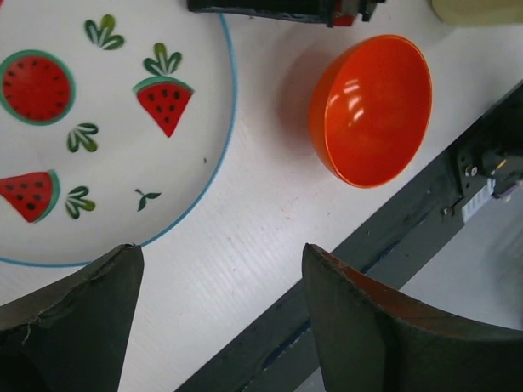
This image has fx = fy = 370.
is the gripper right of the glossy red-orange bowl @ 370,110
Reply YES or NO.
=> NO
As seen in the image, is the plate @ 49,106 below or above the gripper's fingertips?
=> above
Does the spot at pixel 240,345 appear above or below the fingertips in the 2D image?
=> below
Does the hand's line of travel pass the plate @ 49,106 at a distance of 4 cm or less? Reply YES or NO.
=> NO
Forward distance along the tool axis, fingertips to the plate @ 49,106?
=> around 10.9 cm
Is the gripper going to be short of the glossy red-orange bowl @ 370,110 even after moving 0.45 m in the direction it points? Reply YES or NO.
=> NO
